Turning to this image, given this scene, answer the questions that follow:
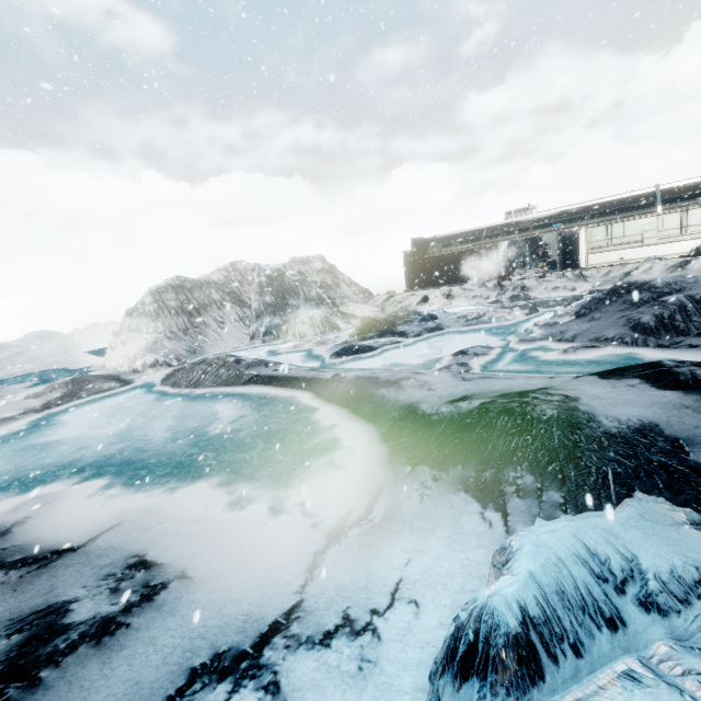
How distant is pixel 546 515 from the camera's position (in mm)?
3854

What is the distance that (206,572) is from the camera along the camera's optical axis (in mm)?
4160

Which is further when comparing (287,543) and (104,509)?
(104,509)

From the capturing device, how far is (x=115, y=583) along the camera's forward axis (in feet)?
13.2

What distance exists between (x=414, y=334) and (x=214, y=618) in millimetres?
13516

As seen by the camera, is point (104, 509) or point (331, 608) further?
point (104, 509)

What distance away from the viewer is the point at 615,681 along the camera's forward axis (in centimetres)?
201

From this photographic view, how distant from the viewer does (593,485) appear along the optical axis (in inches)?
158

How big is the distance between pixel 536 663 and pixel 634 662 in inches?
21.6

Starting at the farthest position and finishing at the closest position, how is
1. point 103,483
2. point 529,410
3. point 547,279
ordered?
point 547,279 → point 103,483 → point 529,410

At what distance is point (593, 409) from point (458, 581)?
3417 millimetres

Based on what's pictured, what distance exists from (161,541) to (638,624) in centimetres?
521

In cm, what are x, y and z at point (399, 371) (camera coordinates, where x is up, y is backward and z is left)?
(-60, -988, -137)

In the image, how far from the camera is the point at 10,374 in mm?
26688

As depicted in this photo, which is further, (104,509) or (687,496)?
(104,509)

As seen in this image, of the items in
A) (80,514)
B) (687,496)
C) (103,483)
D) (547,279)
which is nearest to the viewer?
(687,496)

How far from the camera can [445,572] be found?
3506 millimetres

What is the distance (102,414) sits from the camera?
12.6 m

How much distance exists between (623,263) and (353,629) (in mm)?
26218

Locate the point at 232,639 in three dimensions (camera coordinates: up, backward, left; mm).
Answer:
(-2623, -3186, 1070)

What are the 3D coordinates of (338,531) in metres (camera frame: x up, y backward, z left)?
(-2.30, -4.44, 0.15)

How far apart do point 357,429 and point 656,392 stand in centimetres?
516

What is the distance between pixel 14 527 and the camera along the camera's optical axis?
5.71 metres
